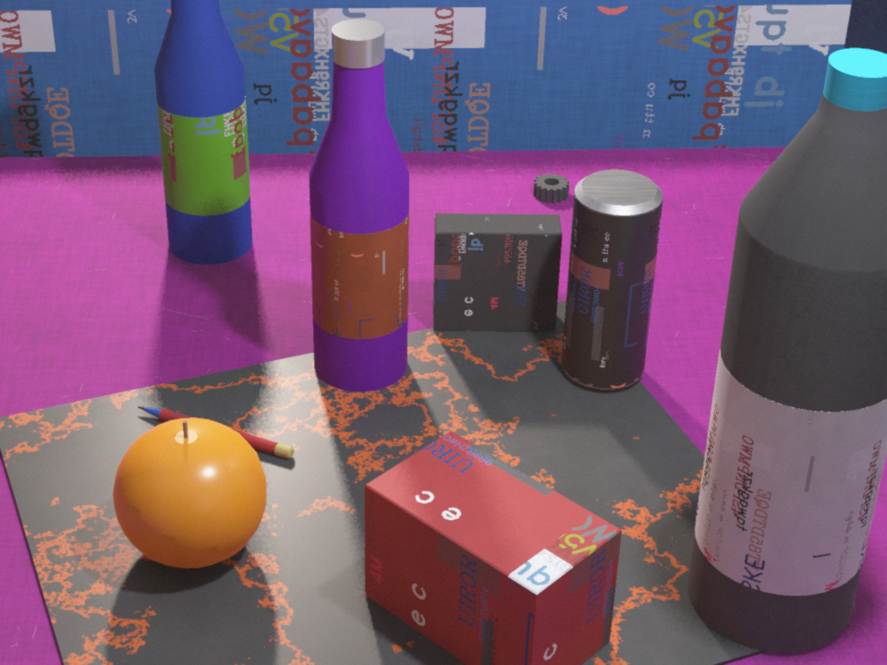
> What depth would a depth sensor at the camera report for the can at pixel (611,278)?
987 millimeters
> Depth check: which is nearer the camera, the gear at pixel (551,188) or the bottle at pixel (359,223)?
The bottle
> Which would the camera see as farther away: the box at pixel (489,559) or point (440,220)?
Point (440,220)
